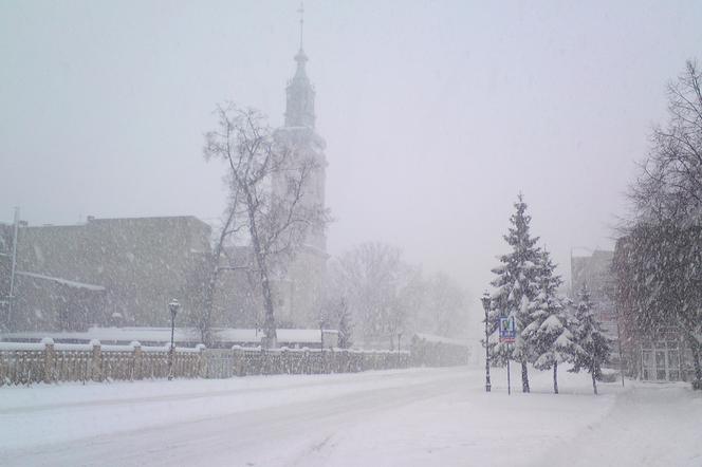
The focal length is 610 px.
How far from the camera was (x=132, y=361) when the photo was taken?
77.6ft

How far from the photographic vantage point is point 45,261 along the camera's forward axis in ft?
240

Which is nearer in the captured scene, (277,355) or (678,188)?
(678,188)

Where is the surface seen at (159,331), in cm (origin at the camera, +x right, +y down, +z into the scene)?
(-1710, 872, 5425)

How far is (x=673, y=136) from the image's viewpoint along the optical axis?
68.0 feet

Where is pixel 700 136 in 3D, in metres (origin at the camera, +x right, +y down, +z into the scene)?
(11.87, -3.29, 20.69)

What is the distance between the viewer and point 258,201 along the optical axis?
37.6 metres

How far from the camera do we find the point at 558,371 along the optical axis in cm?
4622

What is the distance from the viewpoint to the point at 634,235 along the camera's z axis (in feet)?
77.7

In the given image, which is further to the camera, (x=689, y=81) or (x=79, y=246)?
(x=79, y=246)

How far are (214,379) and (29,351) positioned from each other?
9.76 m

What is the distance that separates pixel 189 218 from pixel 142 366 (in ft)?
146

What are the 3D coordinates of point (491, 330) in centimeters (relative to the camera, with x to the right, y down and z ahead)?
(588, 406, 2556)

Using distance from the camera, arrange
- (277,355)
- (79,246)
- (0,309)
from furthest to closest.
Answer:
(79,246)
(0,309)
(277,355)

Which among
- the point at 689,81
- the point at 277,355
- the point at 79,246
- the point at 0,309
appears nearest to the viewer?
the point at 689,81

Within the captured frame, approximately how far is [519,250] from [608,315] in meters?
33.2

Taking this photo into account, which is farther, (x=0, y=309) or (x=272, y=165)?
(x=0, y=309)

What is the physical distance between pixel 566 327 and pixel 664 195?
774 cm

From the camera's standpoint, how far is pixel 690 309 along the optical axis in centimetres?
2330

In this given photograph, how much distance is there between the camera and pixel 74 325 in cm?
5988

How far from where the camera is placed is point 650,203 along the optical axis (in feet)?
72.0

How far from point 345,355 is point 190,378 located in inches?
657

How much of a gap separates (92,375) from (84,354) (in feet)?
2.81
